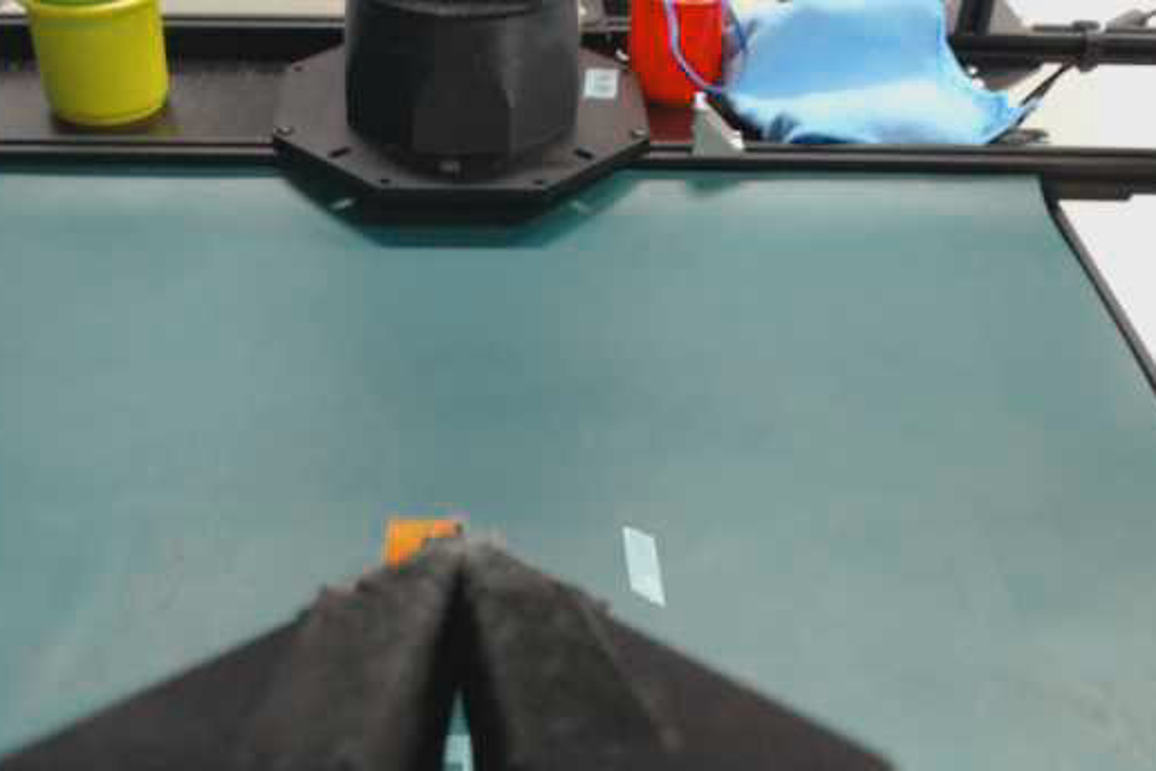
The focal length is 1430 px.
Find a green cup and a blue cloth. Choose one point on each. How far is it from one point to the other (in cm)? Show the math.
Green cup: at (101, 54), depth ≈ 82.7 cm
Blue cloth: at (852, 68), depth ≈ 89.6 cm
Gap in the image plane ≈ 45.6 cm
Depth gap = 89.6 - 82.7 = 6.9 cm
Total distance = √(gap in the image plane² + depth gap²) = √(45.6² + 6.9²) = 46.1 cm
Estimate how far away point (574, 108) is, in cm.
82.1
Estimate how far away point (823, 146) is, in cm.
83.9
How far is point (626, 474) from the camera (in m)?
0.605
